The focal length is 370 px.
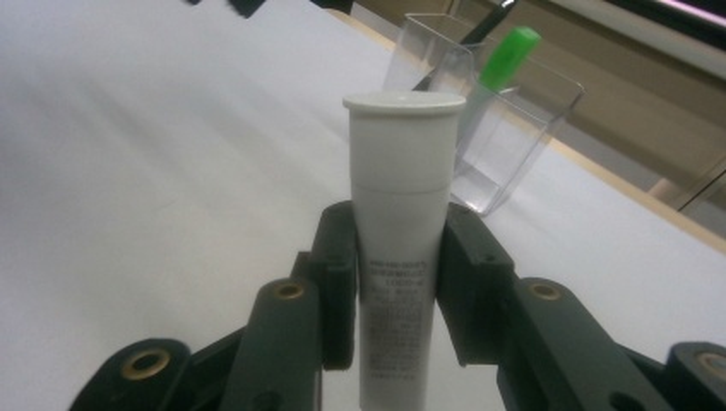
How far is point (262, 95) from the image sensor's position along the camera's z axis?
32.7cm

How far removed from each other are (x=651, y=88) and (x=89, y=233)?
170.8cm

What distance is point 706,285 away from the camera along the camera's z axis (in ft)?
1.010

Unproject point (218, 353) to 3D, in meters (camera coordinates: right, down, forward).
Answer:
(-0.025, 0.025, 0.064)

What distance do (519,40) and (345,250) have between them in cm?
21.4

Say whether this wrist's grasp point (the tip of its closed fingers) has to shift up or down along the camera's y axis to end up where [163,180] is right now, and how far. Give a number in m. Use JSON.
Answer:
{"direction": "up", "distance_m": 0.022}

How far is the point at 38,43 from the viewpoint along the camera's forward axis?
287mm

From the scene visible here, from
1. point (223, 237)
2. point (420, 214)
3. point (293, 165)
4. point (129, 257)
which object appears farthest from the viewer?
point (293, 165)

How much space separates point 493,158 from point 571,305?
212mm

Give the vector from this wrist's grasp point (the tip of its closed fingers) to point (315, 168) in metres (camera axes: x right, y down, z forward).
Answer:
(-0.043, -0.034, 0.162)

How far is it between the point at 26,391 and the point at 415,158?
16.2cm

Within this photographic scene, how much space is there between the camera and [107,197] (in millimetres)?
202

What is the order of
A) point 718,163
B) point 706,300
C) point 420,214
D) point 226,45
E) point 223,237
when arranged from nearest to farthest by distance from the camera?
point 420,214
point 223,237
point 706,300
point 226,45
point 718,163

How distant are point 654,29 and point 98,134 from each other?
61.27 inches

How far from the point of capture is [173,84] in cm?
30.0

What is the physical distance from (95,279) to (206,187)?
80mm

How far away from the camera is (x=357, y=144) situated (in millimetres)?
79

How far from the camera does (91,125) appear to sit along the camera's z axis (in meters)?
0.239

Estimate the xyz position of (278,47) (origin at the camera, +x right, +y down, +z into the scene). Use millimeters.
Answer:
(-93, -175, 410)

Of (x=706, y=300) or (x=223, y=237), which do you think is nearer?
(x=223, y=237)

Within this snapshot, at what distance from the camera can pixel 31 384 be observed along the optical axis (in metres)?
0.135

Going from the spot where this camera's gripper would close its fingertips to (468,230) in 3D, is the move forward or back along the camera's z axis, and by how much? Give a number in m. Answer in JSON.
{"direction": "back", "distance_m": 0.031}

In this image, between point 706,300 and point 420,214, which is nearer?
point 420,214

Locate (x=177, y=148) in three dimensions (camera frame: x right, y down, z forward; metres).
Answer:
(-0.124, -0.038, 0.248)

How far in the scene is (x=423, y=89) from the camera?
0.911ft

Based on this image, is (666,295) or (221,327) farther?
(666,295)

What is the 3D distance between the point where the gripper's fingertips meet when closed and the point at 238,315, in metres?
0.103
